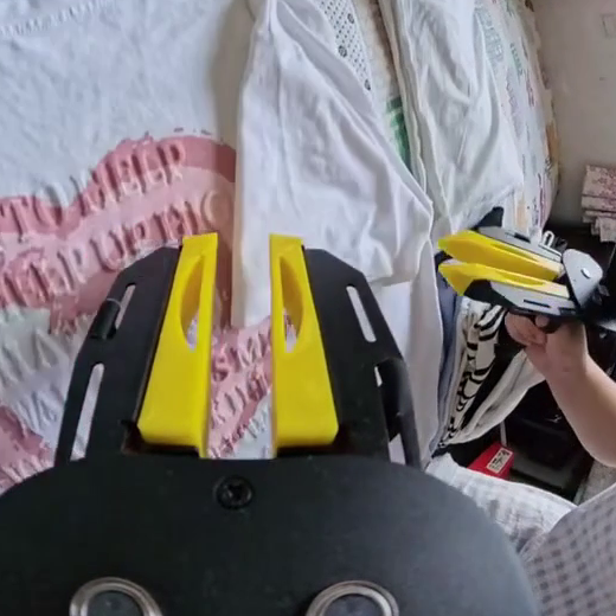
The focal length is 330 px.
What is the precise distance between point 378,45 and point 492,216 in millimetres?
373

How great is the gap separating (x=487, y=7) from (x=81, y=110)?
2.936 feet

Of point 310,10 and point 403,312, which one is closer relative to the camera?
point 310,10

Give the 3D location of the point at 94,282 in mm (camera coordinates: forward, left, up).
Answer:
(167, 123, 10)

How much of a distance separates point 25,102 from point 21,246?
0.266ft

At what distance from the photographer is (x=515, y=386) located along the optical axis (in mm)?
499

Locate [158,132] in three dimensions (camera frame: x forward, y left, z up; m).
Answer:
(0.164, 0.088, 0.103)

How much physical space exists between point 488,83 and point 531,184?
0.587m

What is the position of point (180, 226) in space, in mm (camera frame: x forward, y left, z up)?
(192, 79, 49)

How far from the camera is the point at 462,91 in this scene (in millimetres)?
359

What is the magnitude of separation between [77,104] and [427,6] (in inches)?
15.76

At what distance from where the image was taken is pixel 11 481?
158mm

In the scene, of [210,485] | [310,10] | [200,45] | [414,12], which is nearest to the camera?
[210,485]

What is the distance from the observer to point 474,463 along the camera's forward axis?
118.7 centimetres

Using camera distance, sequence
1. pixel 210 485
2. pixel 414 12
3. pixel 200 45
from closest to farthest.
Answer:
pixel 210 485, pixel 200 45, pixel 414 12

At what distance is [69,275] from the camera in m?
0.156

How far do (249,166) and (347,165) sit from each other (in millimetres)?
100

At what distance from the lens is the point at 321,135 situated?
0.800 ft

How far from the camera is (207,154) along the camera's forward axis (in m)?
0.189

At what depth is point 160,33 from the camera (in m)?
0.141

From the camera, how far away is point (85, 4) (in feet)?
0.346

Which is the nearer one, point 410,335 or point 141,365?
point 141,365

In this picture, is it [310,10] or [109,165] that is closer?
[109,165]
